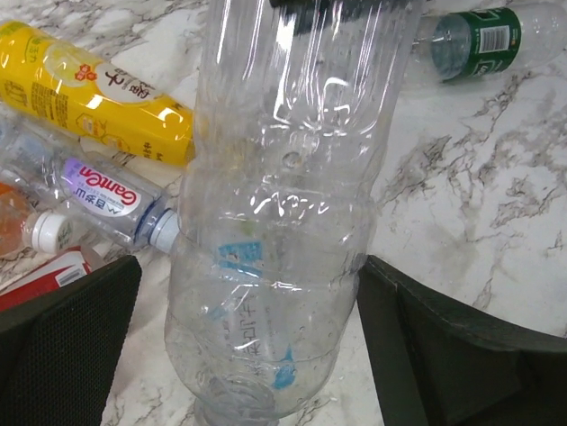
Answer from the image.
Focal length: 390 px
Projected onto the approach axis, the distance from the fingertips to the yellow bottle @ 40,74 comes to 0.191 metres.
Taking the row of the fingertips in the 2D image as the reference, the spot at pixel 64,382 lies below it.
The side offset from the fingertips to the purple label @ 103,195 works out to 0.109 metres to the left.
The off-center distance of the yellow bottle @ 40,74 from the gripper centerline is 0.162 metres to the left.
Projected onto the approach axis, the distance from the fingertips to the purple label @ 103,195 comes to 0.112 metres.
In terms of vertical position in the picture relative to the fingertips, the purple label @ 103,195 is further up.
